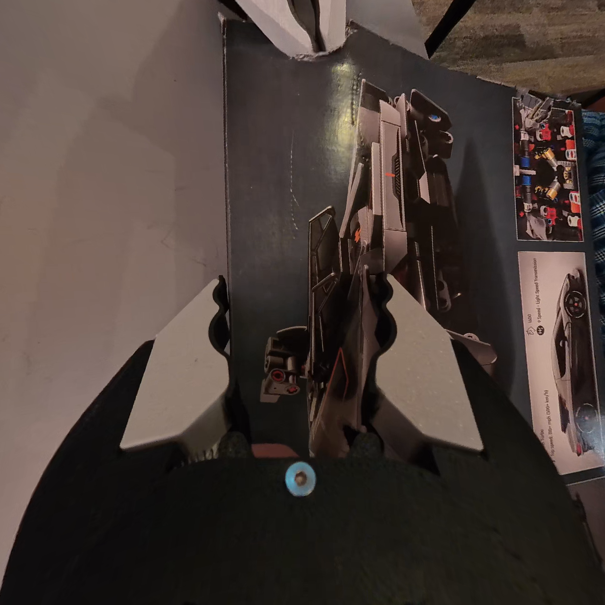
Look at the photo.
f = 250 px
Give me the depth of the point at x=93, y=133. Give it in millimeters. 170 millimeters
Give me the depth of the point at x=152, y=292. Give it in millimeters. 175 millimeters
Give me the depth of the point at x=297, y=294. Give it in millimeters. 129 millimeters
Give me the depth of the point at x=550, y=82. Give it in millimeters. 1369 millimeters
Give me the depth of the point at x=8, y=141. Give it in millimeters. 158 millimeters
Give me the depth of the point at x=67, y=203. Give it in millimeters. 164 millimeters
